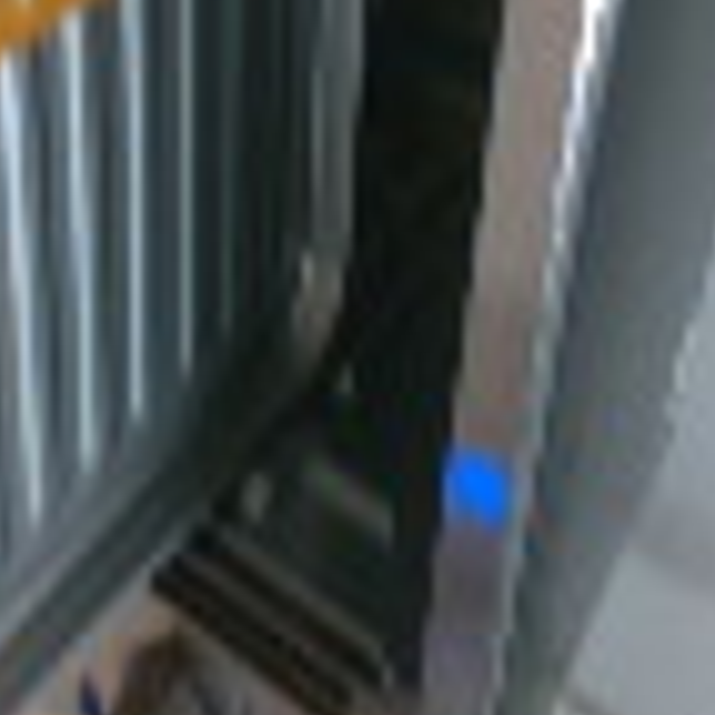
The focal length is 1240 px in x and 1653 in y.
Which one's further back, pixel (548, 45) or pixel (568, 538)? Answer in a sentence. Of pixel (548, 45) and pixel (568, 538), the one farther from the camera is pixel (568, 538).
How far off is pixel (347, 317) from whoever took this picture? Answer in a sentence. The estimated depth of pixel (347, 317) from the camera is 43.3 centimetres.
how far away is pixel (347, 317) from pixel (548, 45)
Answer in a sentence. Pixel (347, 317) lies at a distance from pixel (548, 45) of about 17.4 centimetres.
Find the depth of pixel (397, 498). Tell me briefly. Pixel (397, 498) sits 39.7 centimetres from the camera.
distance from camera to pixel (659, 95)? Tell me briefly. In camera coordinates, pixel (659, 95) has a depth of 34.3 centimetres.
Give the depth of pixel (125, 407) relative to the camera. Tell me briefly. The distance between the lens and pixel (125, 407) is 34.9 centimetres.
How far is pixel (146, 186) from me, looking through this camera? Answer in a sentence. Seen from the camera, pixel (146, 186) lies at a depth of 33.1 centimetres.
